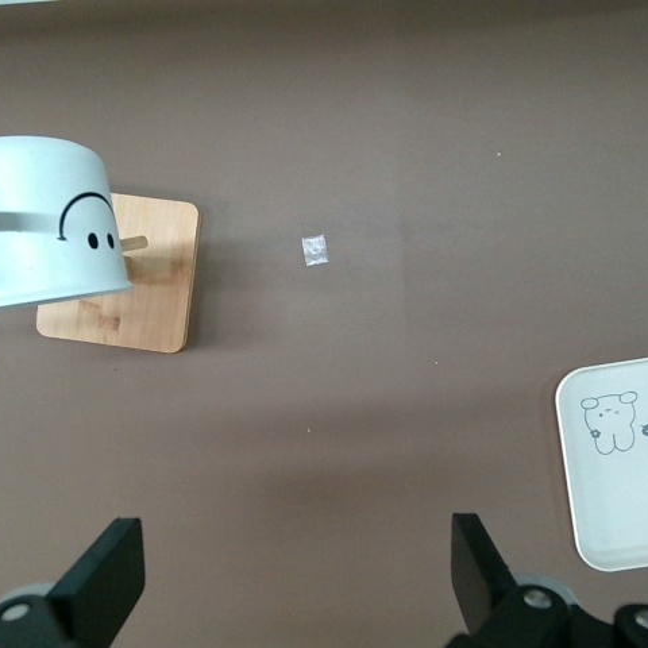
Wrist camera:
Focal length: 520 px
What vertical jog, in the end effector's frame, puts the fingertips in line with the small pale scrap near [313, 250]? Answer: Up: 112 millimeters.
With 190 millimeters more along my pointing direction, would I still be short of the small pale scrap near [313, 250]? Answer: Yes.
